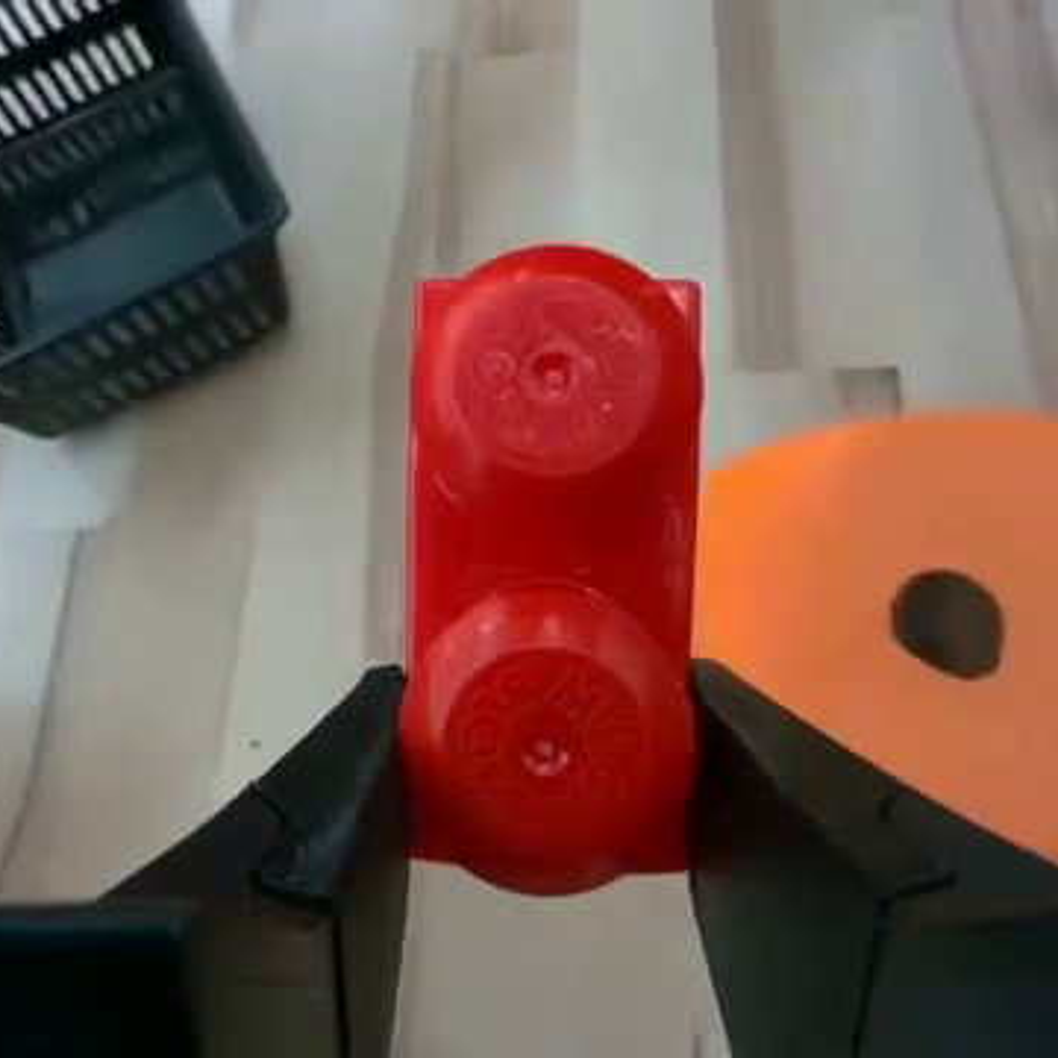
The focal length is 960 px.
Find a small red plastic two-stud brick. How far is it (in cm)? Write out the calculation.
Pixel: (556, 377)
Endpoints: (546, 892), (557, 248)
Apparent size = sqrt((557 - 546)^2 + (892 - 248)^2) = 644 px
Physical size: about 5.7 cm
Distance = focal length * physical size / apparent size = 960 * 5.7 / 644 = 8.5 cm
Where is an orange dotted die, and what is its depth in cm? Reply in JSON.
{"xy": [956, 601], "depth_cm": 15.1}
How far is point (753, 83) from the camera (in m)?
0.298
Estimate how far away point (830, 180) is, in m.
0.280
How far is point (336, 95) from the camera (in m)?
0.328
